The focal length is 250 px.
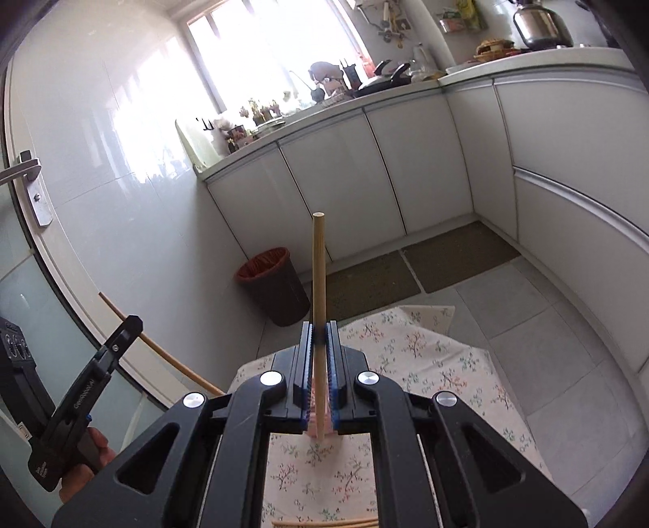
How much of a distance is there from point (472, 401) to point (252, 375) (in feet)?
1.626

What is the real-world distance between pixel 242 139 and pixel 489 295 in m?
1.603

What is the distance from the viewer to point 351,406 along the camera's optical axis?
70 millimetres

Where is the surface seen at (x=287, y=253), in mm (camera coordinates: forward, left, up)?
(1055, 139, 63)

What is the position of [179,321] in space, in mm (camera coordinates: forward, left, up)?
(695, 446, -168)

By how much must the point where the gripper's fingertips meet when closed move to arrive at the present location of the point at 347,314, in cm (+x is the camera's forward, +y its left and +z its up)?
(91.0, -11.5, -15.6)

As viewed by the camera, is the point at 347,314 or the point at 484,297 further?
the point at 347,314

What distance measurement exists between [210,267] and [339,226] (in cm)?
61.7

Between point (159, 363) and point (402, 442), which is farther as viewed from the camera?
point (159, 363)

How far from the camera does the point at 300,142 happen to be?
0.977m

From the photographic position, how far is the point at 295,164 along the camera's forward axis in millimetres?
1030

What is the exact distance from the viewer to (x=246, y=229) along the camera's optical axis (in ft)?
3.914

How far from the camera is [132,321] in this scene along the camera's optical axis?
16.7cm

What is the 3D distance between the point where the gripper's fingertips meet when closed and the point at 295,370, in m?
0.043

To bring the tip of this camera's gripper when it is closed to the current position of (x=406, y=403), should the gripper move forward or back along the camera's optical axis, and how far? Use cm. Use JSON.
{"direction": "back", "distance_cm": 6.4}

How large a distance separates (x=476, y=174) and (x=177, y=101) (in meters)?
1.548

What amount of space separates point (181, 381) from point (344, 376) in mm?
728

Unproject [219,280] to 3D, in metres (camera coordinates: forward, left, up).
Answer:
(0.980, 0.419, -0.049)

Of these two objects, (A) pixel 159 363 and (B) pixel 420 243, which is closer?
(A) pixel 159 363

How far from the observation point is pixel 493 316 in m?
0.695

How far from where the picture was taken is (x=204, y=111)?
48.19 inches

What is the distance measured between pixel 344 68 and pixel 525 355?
169.9 centimetres

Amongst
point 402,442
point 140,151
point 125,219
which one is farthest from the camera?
point 140,151

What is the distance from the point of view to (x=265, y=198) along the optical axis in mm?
1107

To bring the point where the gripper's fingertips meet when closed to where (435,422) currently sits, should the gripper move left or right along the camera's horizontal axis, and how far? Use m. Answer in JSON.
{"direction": "right", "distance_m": 0.034}

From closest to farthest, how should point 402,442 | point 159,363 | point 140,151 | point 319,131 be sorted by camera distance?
point 402,442
point 159,363
point 140,151
point 319,131

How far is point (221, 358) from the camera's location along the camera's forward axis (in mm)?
820
